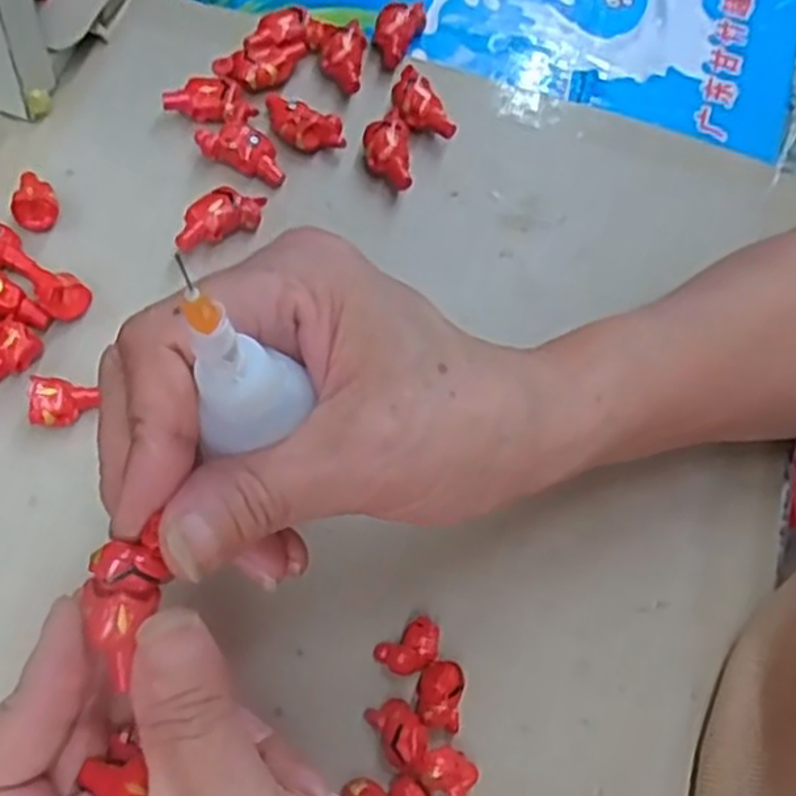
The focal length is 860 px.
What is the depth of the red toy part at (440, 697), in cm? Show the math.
Edges: (444, 659), (435, 729)
True size ≈ 2.2 cm
Size in the image = √((444 - 435)² + (729 - 659)²) = 71 px
Distance = focal length · true size / size in the image = 860 · 2.2 / 71 = 26.6 cm
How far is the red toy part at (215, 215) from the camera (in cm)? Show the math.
Edges: (179, 229), (267, 201)
True size ≈ 3.5 cm
Size in the image = √((267 - 179)² + (229 - 201)²) = 92 px
Distance = focal length · true size / size in the image = 860 · 3.5 / 92 = 32.7 cm
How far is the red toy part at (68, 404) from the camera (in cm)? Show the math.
Edges: (28, 401), (99, 401)
True size ≈ 2.5 cm
Size in the image = 99 - 28 = 71 px
Distance = focal length · true size / size in the image = 860 · 2.5 / 71 = 30.3 cm
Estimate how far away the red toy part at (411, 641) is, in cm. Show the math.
Edges: (384, 666), (438, 626)
True size ≈ 2.2 cm
Size in the image = √((438 - 384)² + (666 - 626)²) = 67 px
Distance = focal length · true size / size in the image = 860 · 2.2 / 67 = 28.2 cm
